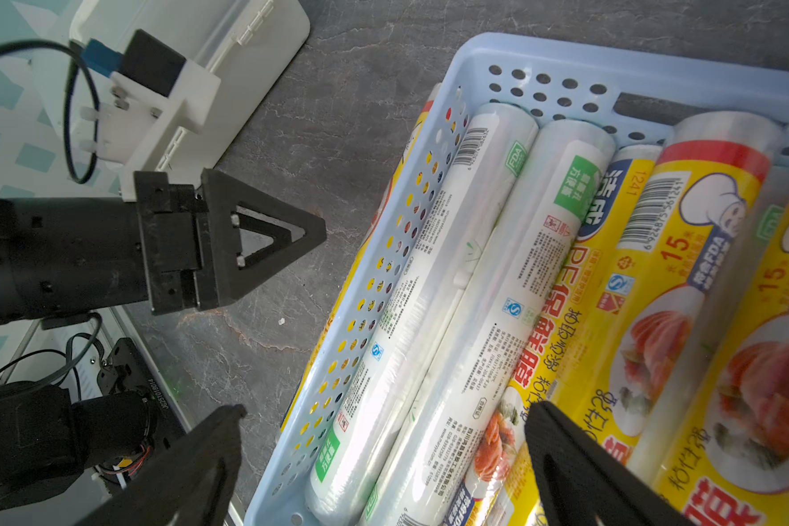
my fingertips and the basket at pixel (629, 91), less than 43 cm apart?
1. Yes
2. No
1
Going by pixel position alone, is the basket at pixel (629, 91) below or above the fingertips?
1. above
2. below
1
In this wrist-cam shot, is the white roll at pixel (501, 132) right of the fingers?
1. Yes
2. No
1
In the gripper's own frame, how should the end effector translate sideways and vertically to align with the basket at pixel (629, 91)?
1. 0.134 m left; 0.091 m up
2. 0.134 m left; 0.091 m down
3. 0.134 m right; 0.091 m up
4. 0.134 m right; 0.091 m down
3
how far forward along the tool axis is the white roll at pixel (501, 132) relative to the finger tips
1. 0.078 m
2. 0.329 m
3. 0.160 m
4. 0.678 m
3
